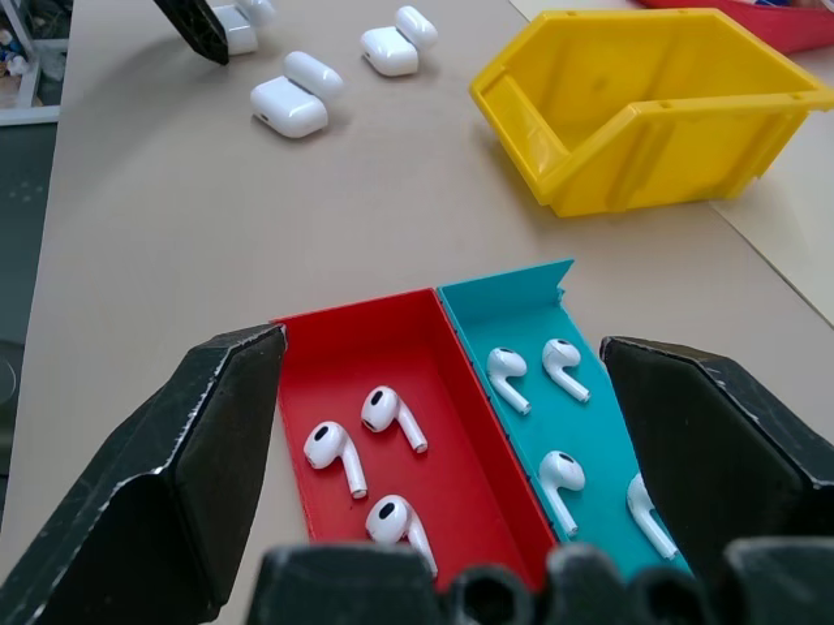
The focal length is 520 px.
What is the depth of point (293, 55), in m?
0.346
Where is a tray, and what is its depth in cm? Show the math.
Location: (467, 488)
Opposite edges: (297, 479), (502, 431)
Apparent size = sqrt((502 - 297)^2 + (479 - 431)^2) = 211 px
Physical size: about 8.0 cm
Depth = focal length * physical size / apparent size = 520 * 8.0 / 211 = 19.7 cm
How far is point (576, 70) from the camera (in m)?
0.347
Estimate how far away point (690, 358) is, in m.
0.074
